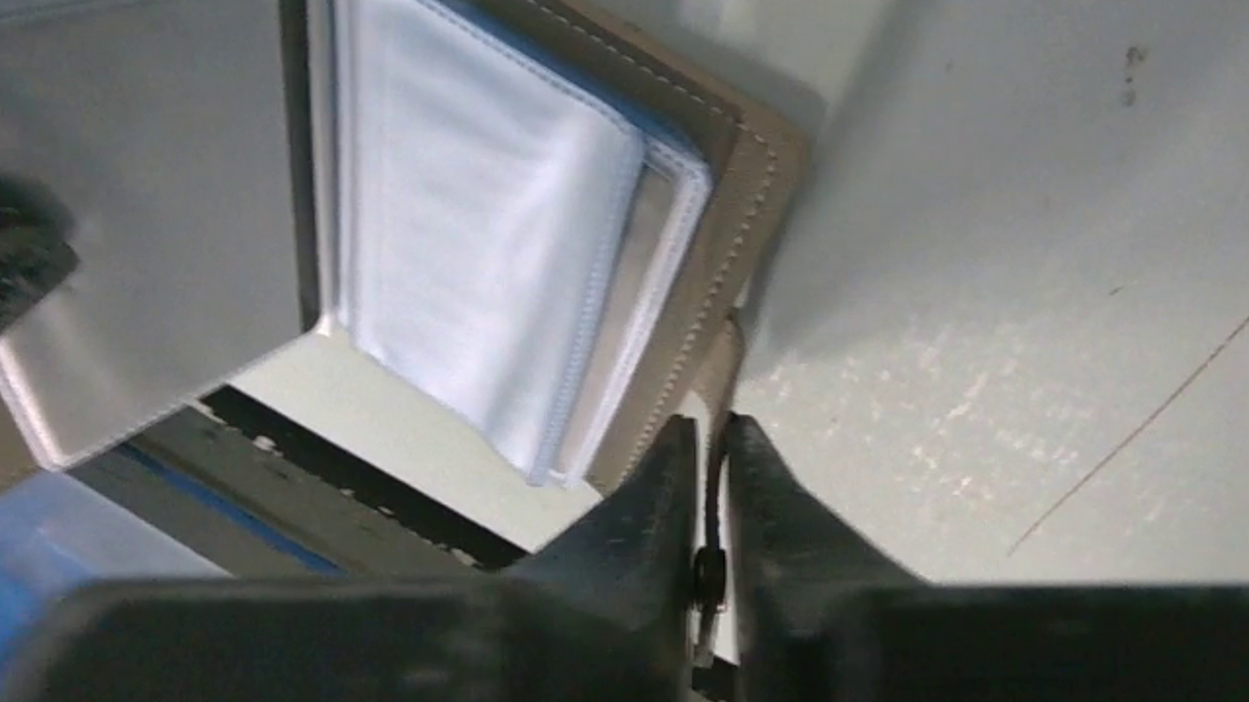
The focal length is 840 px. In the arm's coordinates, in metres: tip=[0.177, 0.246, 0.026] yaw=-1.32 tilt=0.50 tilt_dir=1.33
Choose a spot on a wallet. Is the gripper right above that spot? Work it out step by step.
Wallet: pixel (346, 141)
Going straight down, the gripper lands at: (742, 387)
Gap right in the picture ≈ -0.071 m
Gap up in the picture ≈ 0.042 m
Picture right, in the arm's axes = (cos(yaw), sin(yaw)) = (cos(-1.32), sin(-1.32)) = (0.248, -0.969)
Picture up, in the arm's axes = (-sin(yaw), cos(yaw)) = (0.969, 0.248)
Move = gap right · picture right + gap up · picture up = -0.071 · (0.248, -0.969) + 0.042 · (0.969, 0.248) = (0.023, 0.079) m
Goal = tip + move = (0.177, 0.246) + (0.023, 0.079) = (0.200, 0.325) m
Length of the move = √(0.023² + 0.079²) = 0.082 m
Lined up (within 0.02 m)? 0.082 ≥ 0.02, so no
